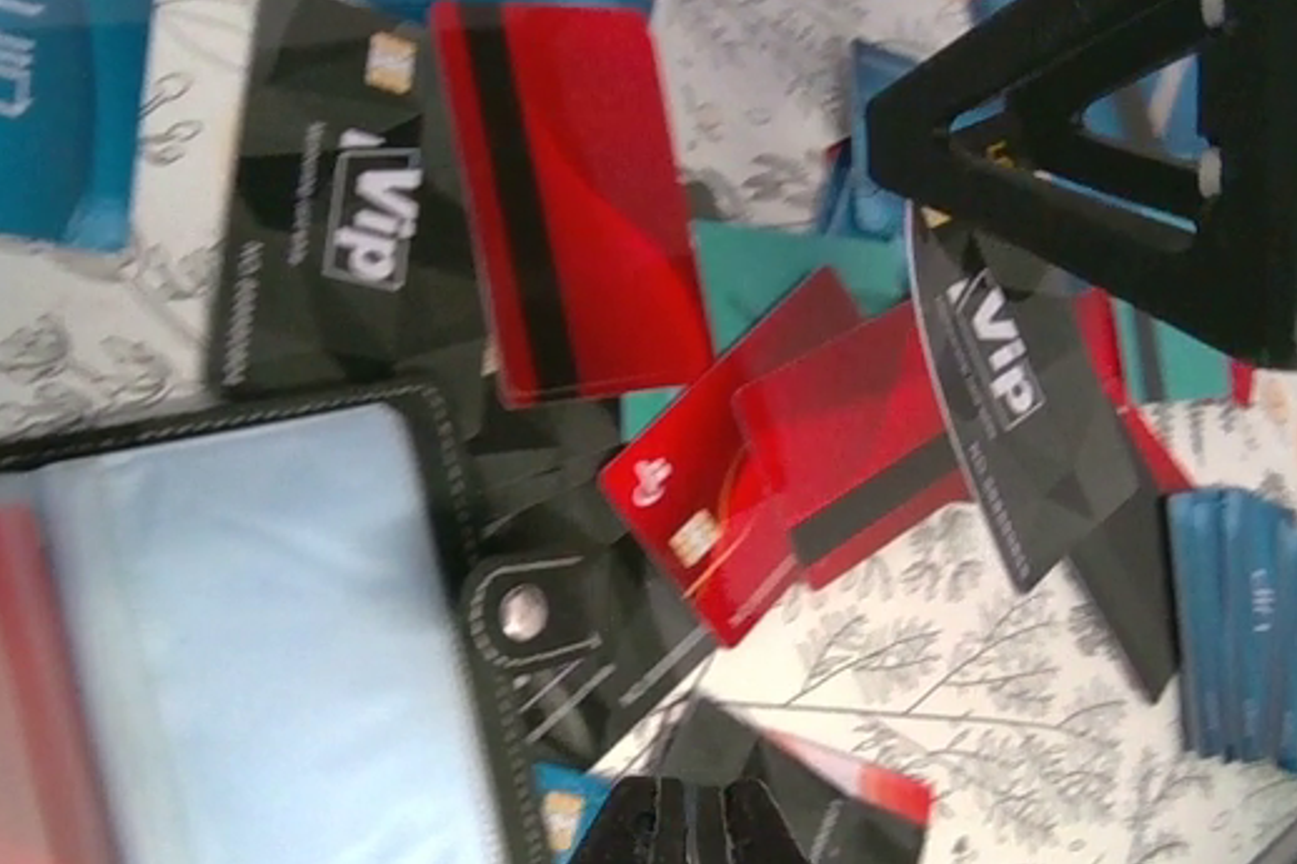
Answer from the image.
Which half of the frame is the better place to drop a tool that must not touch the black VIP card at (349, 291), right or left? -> Right.
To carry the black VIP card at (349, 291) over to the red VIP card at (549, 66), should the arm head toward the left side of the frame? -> No.
